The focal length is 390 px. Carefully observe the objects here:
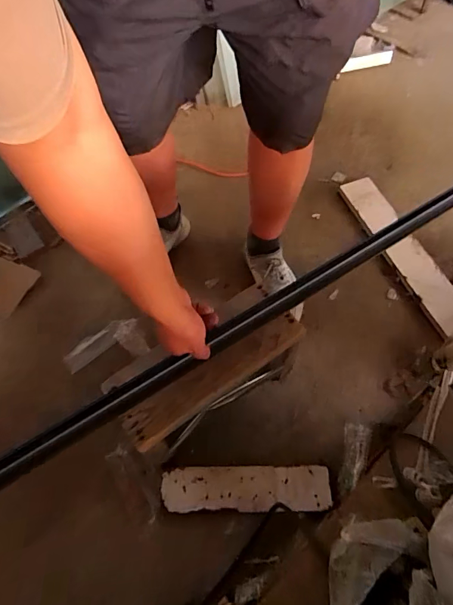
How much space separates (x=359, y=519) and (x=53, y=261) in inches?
38.47

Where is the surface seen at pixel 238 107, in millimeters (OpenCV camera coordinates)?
(44, -695, 1391)

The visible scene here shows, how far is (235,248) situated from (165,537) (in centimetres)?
71.9

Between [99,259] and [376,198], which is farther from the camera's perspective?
[376,198]

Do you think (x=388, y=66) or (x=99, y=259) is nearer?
(x=99, y=259)

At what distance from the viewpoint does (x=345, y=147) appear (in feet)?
4.31

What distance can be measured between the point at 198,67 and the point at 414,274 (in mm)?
741

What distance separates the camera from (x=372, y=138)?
1319 mm

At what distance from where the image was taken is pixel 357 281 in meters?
1.07

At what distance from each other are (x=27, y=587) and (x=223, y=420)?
51.2cm

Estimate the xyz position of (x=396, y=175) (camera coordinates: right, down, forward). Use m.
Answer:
(0.539, -0.404, 1.240)

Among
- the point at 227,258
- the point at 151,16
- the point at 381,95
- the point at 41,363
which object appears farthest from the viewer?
the point at 381,95

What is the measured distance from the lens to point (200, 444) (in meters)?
0.88

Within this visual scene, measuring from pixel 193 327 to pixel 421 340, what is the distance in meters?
0.67

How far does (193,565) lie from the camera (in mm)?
765

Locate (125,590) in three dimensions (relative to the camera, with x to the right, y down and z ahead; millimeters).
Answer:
(-193, 549, 744)

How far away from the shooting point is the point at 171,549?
771mm

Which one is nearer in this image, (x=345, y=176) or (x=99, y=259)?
(x=99, y=259)

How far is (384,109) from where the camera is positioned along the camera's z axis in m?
1.39

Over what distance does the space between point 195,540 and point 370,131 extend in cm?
131.5

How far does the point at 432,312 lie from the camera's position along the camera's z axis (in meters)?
0.98

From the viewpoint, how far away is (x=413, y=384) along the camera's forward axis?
920mm

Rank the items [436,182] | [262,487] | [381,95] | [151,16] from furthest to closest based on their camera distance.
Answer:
1. [381,95]
2. [436,182]
3. [262,487]
4. [151,16]
